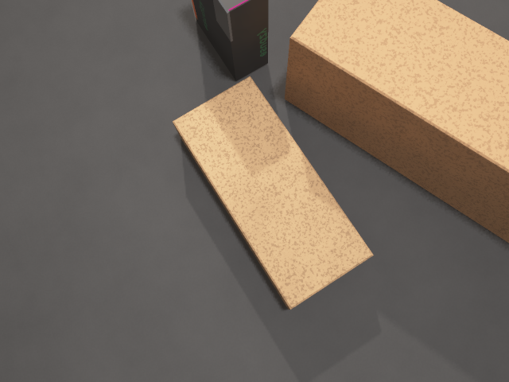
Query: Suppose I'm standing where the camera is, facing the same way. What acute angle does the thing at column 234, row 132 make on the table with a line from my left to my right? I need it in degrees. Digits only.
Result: 58
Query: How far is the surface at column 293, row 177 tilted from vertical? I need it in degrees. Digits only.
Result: 90
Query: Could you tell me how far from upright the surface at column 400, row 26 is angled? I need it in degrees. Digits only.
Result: 90
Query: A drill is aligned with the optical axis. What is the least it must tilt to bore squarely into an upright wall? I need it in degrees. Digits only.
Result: 76
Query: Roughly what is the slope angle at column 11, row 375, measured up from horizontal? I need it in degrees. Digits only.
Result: 0
